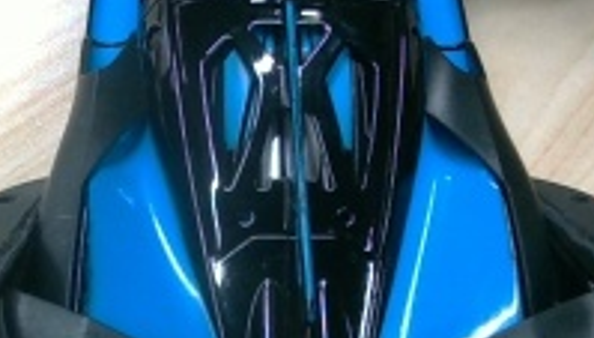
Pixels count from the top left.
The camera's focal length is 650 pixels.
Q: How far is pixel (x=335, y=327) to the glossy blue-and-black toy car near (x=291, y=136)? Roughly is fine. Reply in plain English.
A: Straight-line distance, pixel (x=335, y=327) to the glossy blue-and-black toy car near (x=291, y=136): 2 cm.
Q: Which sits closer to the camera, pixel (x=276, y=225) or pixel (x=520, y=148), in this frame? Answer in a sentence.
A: Between pixel (x=520, y=148) and pixel (x=276, y=225), the nearer to the camera turns out to be pixel (x=276, y=225).
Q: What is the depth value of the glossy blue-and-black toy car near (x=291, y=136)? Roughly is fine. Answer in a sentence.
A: The range from the camera to the glossy blue-and-black toy car near (x=291, y=136) is 8 cm.
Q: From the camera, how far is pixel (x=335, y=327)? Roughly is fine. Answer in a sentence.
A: From the lens, pixel (x=335, y=327) is about 7 cm away.
